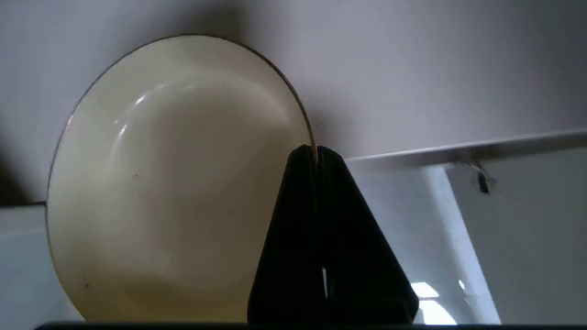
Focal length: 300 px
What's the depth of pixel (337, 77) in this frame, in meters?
Close to 0.221 m.
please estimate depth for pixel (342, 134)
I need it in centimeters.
The camera is 22.0 cm from pixel (342, 134).
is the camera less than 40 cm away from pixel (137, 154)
yes
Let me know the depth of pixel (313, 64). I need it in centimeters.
22.3 cm, roughly.
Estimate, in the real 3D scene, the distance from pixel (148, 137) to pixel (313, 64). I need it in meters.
About 0.126 m apart.
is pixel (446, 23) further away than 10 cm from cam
yes
